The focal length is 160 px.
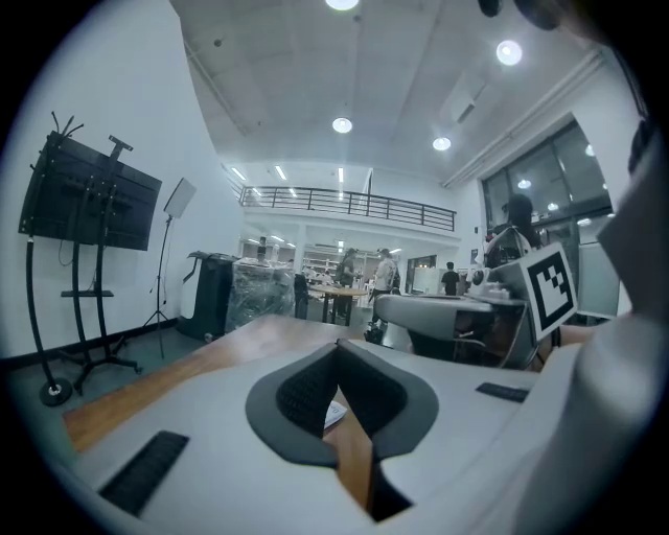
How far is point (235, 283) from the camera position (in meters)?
1.256

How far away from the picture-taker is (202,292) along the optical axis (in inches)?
56.90

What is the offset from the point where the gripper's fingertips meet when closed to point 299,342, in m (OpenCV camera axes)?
(-0.166, 0.277, 0.522)

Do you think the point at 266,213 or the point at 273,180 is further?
the point at 273,180

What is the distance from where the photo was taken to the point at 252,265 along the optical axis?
4.278ft

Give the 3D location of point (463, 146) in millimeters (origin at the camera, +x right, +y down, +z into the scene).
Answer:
(3705, -3475, 3152)

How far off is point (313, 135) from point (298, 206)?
234.8cm

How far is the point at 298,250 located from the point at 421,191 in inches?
181.55

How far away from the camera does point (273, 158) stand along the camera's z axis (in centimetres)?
487.1

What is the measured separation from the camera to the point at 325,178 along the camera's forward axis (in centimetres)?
630.8

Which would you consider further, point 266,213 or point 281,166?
point 281,166

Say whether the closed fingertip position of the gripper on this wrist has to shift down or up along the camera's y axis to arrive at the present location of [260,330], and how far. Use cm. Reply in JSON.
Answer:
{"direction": "down", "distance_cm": 24.8}

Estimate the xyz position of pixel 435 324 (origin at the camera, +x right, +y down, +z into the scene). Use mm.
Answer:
(71, 42, 98)

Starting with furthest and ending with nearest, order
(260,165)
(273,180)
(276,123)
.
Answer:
(273,180), (260,165), (276,123)

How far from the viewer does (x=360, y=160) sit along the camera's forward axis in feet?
15.203

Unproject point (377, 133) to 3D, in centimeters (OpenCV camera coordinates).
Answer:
(121.6, -388.0, 371.0)

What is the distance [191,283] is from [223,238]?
3.836ft

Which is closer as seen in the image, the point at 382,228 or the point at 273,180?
the point at 382,228

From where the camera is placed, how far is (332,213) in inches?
175.38

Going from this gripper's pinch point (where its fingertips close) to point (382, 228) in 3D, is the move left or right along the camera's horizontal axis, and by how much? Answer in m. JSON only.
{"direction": "right", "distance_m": 1.367}

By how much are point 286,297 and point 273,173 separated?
692.1 centimetres

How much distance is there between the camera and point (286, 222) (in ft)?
14.848

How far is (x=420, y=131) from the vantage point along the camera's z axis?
327.6 centimetres

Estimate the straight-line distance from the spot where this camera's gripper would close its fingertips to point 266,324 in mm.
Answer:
774

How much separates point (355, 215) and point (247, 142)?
472.1 cm

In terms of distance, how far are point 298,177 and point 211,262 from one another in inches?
246.51

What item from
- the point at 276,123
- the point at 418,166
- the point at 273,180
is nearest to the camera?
the point at 276,123
